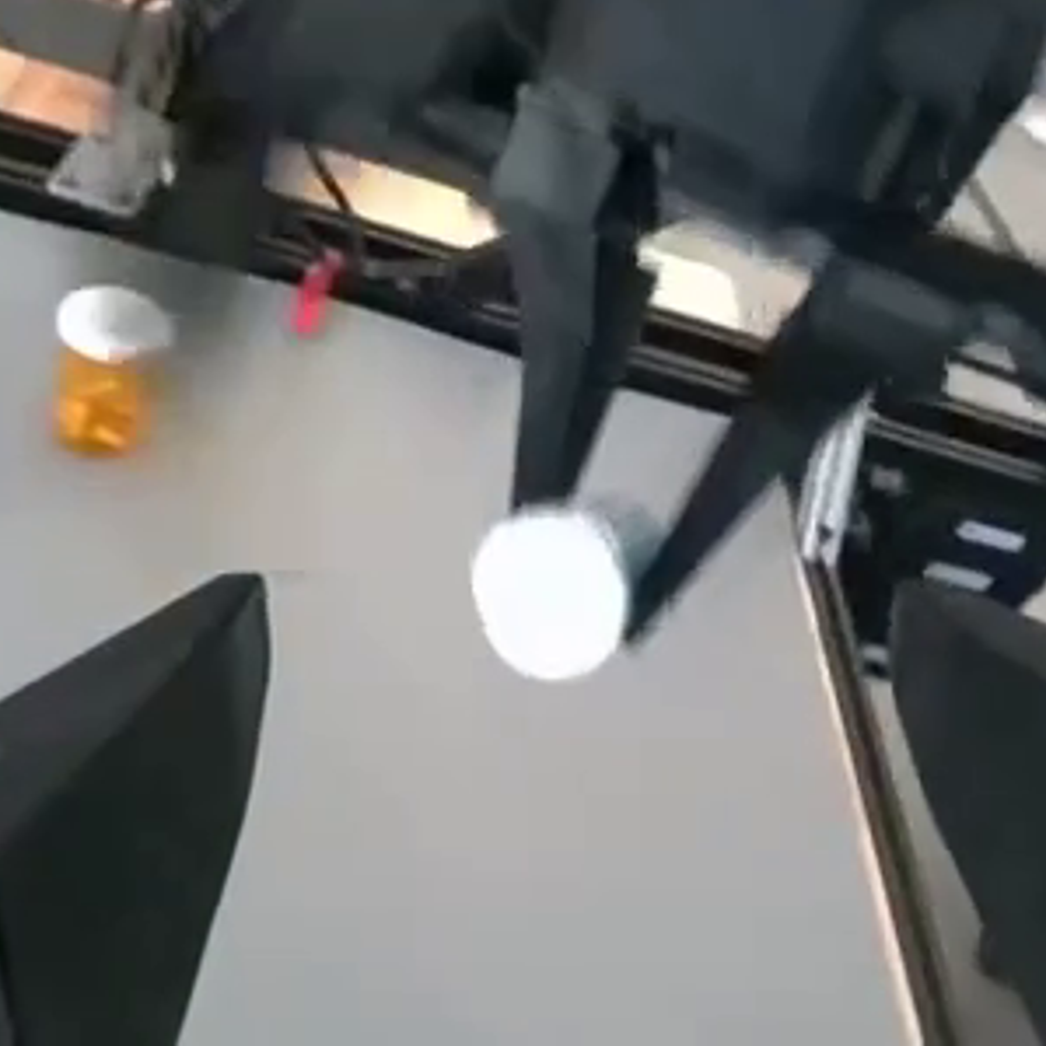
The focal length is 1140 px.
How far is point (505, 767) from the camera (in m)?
0.45
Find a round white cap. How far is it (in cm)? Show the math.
Pixel: (547, 561)
Endpoints: (550, 509), (550, 680)
Size in pixels = 680 - 509 = 171 px
Actual size ≈ 2.9 cm
Distance from the camera = focal length · actual size / size in pixels = 1140 · 2.9 / 171 = 19.3 cm
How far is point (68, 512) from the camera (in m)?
0.48
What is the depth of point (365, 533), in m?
0.52
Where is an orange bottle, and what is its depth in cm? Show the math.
Pixel: (110, 323)
Endpoints: (113, 288), (113, 453)
Size in pixels = 453 - 288 = 165 px
Actual size ≈ 7.3 cm
Distance from the camera = focal length · actual size / size in pixels = 1140 · 7.3 / 165 = 50.4 cm
